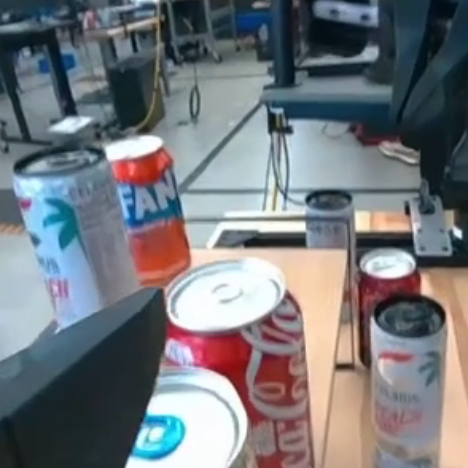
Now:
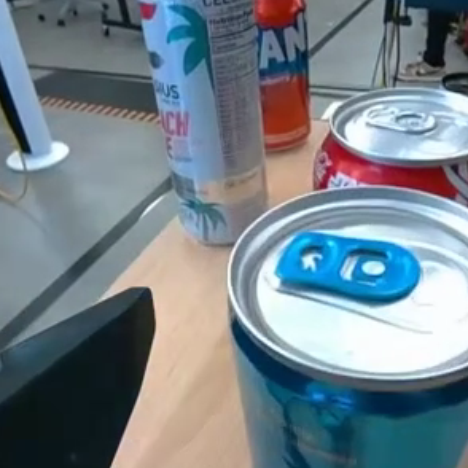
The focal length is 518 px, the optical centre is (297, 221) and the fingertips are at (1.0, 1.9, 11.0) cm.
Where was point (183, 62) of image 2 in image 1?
[58, 241]
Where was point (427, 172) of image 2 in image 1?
[229, 337]
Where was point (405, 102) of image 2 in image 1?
[223, 274]
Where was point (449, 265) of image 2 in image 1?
[211, 422]
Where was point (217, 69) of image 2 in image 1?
[87, 242]
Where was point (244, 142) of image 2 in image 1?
[120, 292]
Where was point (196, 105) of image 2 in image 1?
[73, 272]
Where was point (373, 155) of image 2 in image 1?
[191, 328]
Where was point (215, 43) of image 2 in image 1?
[84, 222]
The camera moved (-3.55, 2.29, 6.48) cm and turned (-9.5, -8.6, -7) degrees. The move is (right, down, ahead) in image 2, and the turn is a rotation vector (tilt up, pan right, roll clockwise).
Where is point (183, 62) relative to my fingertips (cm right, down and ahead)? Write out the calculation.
In image 1: (58, 241)
Lens distortion: small
Corrected for the turn = (58, 241) rotated by (9.5, 8.6, 7) degrees = (149, 133)
Disparity in y = 133 - 62 = 71 px
Pixels from centre = 133 - 221 = -88 px
Depth = (focal length × move down - pixels from centre × move ahead) / disparity = (518 × 2.29 - (-88) × 6.48) / 71 = (1186.22 - (-570.24)) / 71 = 1756.46 / 71 = 24.7 cm
Right of the camera = (x - centre x) × depth / focal length = (183 - 297) × 24.7 / 518 = -5.4 cm
Down from the camera = (y - centre y) × depth / focal length = (62 - 221) × 24.7 / 518 = -7.6 cm
Offset = (right, down, depth) - fingertips = (-5.4, -7.6, 24.7) - (1.0, 1.9, 11.0) = (-6.4, -9.5, 13.7) cm
Between the fingers? no
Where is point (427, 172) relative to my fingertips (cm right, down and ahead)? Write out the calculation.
In image 1: (229, 337)
Lens distortion: small
Corrected for the turn = (229, 337) rotated by (9.5, 8.6, 7) degrees = (300, 245)
Disparity in x = 300 - 427 = -127 px
Pixels from centre = 300 - 297 = 3 px
Depth = (focal length × move right - pixels from centre × move ahead) / disparity = (518 × (-3.55) - 3 × 6.48) / (-127) = (-1838.9 - 19.44) / (-127) = -1858.34 / (-127) = 14.6 cm
Right of the camera = (x - centre x) × depth / focal length = (427 - 297) × 14.6 / 518 = 3.7 cm
Down from the camera = (y - centre y) × depth / focal length = (172 - 221) × 14.6 / 518 = -1.4 cm
Offset = (right, down, depth) - fingertips = (3.7, -1.4, 14.6) - (1.0, 1.9, 11.0) = (2.7, -3.3, 3.6) cm
Between the fingers? no
